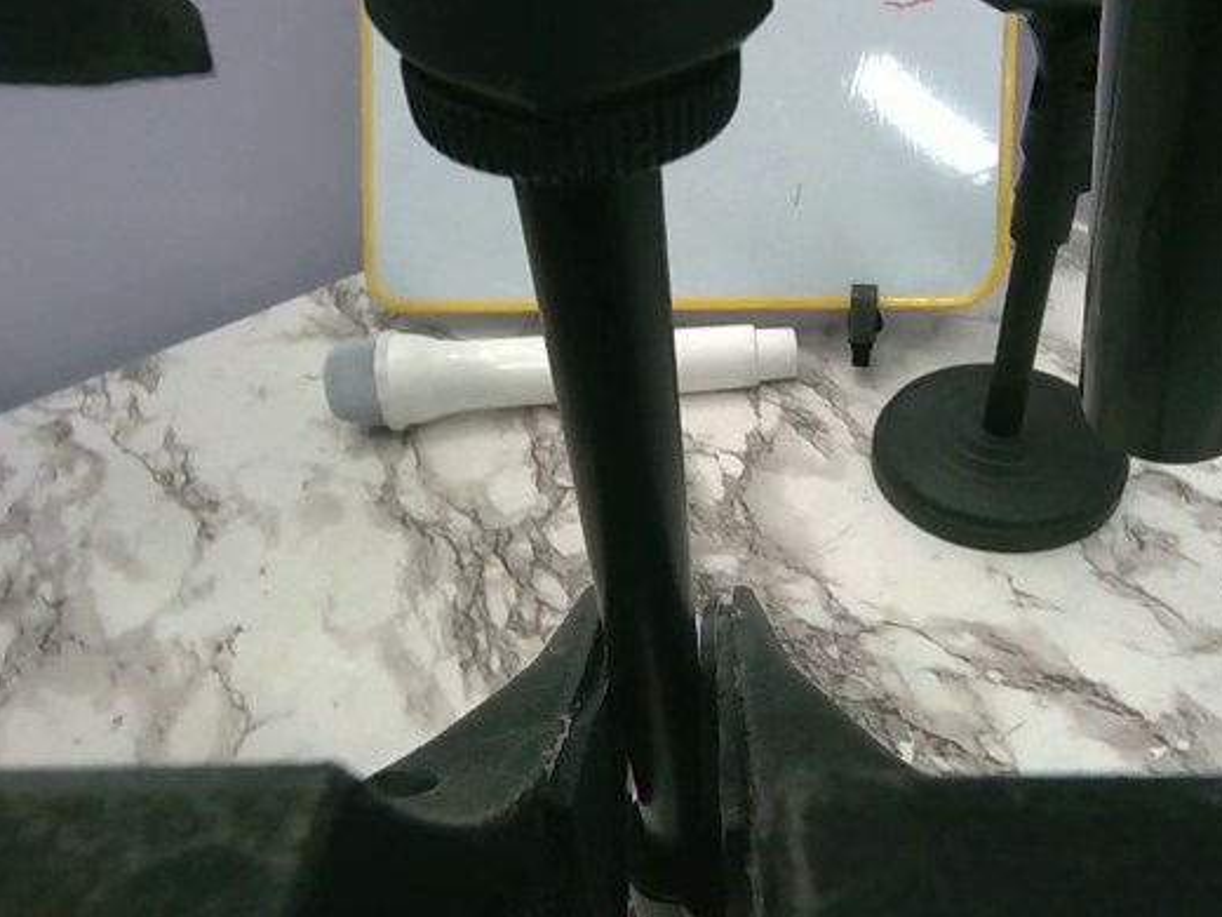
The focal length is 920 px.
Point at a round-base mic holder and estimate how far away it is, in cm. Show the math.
Pixel: (1035, 490)
Opposite edges: (872, 442), (1126, 476)
Size in the image = √((1126 - 872)² + (476 - 442)²) = 256 px
Actual size ≈ 10.9 cm
Depth = focal length × actual size / size in the image = 920 × 10.9 / 256 = 39.2 cm
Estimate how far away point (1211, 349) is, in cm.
15.0
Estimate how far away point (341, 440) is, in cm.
47.0
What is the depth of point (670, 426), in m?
0.076
